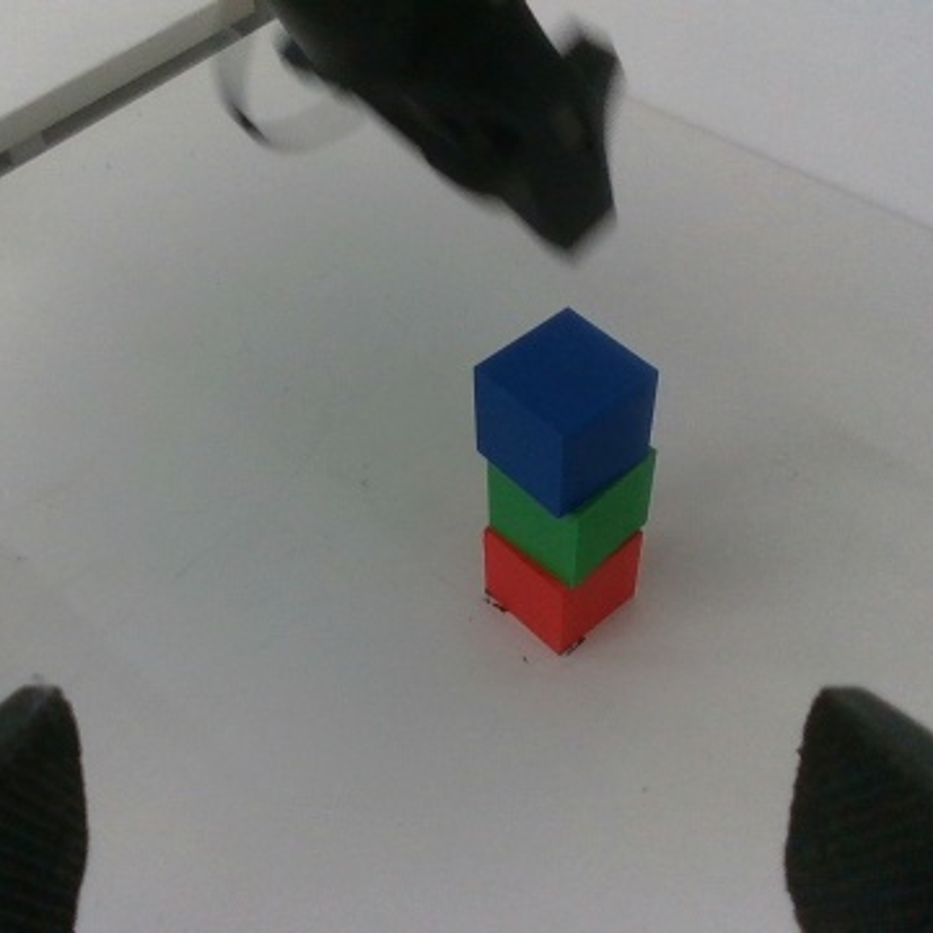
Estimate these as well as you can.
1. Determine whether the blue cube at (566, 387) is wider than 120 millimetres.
nope
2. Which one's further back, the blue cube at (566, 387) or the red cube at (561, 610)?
the red cube
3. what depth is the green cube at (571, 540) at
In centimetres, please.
around 46.4 centimetres
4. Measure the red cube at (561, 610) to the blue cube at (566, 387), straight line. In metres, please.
around 0.119 metres
